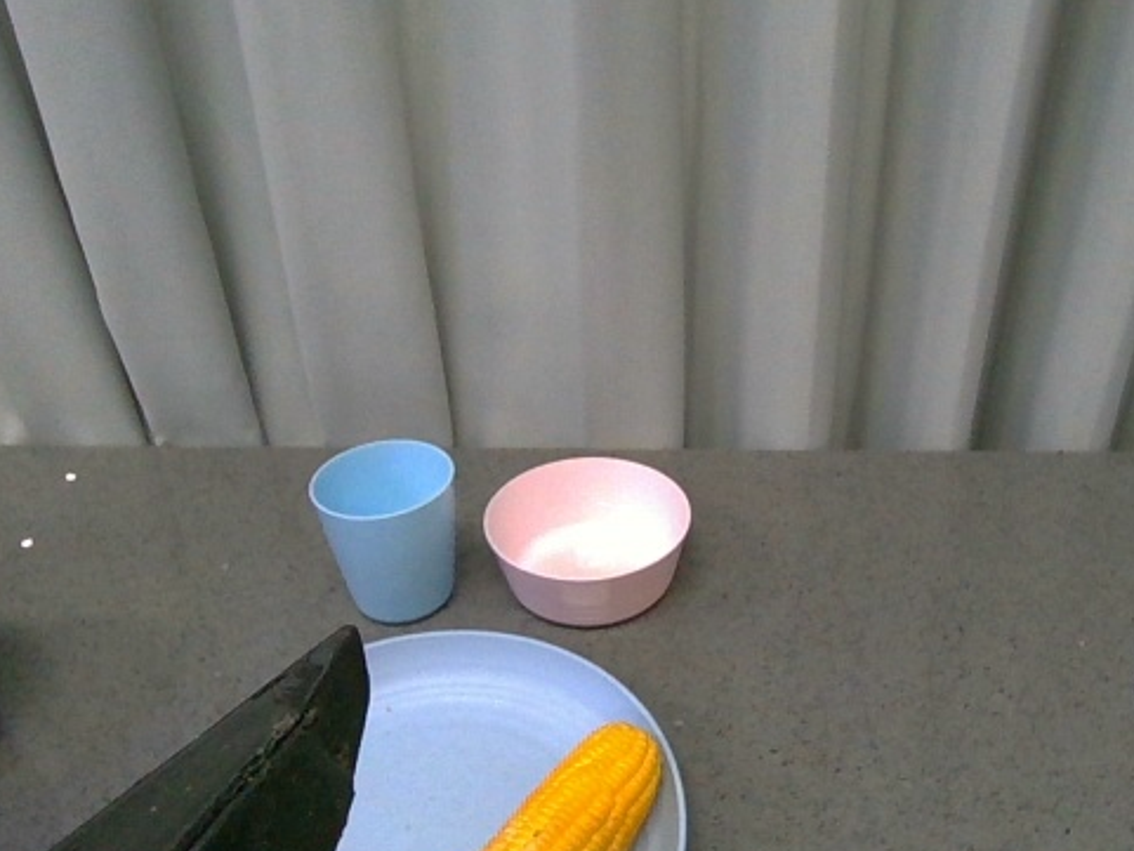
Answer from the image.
What horizontal direction, left or right, takes the bowl @ (588, 533) to the cup in this picture?
left
Tell me whether the plate @ (477, 713) needs to go down or up in the image to reach the cup.
up
Moving the plate @ (477, 713) toward the bowl @ (588, 533): up or down, as seen in the picture?
up
Is the gripper opening of 10 cm too narrow to fit around the cup?
no
Is the width of the bowl @ (588, 533) too great for fingers that open to 6 cm?
yes
